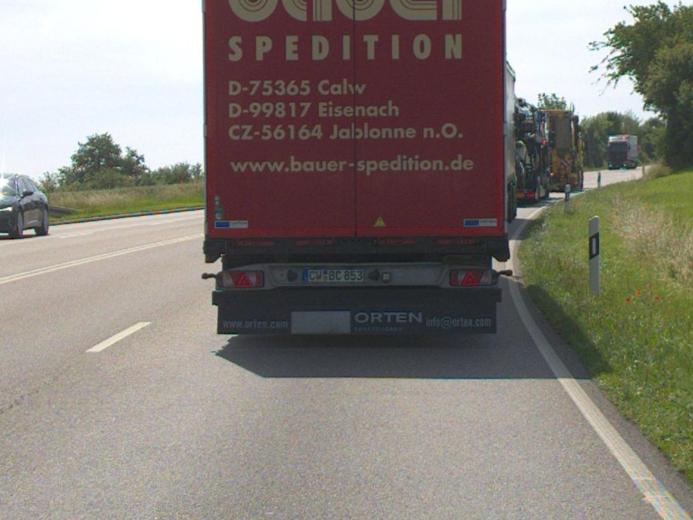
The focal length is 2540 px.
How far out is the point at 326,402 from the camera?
16.6 meters

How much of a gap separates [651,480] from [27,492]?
306cm

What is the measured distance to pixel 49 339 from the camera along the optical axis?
22.7 metres

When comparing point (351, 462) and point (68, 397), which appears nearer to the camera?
point (351, 462)

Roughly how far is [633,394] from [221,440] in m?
3.83

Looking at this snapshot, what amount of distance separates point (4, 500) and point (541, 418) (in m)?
4.77

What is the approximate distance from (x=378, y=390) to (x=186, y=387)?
4.63 feet

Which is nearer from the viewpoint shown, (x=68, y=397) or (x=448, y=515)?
(x=448, y=515)

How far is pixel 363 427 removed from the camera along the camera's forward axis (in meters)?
14.9

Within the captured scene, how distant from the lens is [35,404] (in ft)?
53.7

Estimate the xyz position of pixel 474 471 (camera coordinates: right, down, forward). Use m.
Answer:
(0.65, 1.06, 12.91)

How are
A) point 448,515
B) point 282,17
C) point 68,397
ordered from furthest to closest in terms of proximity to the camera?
point 282,17, point 68,397, point 448,515

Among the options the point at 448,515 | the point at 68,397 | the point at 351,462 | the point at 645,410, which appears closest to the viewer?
the point at 448,515

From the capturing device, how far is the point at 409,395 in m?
17.2

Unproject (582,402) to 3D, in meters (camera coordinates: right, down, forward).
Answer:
(1.53, 0.92, 16.54)

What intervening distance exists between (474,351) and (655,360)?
2.86 metres

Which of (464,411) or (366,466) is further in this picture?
(464,411)

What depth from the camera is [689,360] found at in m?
18.4

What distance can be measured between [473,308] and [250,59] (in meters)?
2.74

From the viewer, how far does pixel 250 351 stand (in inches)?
823

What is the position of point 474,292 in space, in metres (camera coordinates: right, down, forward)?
(1.06, 0.27, 20.93)

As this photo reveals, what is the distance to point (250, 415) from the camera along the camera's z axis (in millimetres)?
15758

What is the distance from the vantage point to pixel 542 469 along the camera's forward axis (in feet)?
42.4
